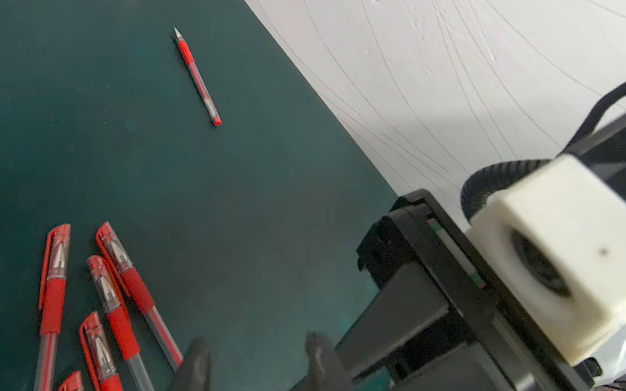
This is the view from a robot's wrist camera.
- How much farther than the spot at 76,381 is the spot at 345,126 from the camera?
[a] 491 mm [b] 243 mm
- a
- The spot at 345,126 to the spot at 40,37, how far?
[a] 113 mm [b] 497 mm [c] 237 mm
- b
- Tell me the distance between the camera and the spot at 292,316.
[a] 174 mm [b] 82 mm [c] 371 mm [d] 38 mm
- c
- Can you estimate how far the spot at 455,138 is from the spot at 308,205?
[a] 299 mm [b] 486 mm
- a
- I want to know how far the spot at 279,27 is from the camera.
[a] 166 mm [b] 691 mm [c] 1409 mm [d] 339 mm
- b
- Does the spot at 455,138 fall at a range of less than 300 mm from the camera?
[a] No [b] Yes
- a
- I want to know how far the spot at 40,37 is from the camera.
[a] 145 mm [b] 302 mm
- b
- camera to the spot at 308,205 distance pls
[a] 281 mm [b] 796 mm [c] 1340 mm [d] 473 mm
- d
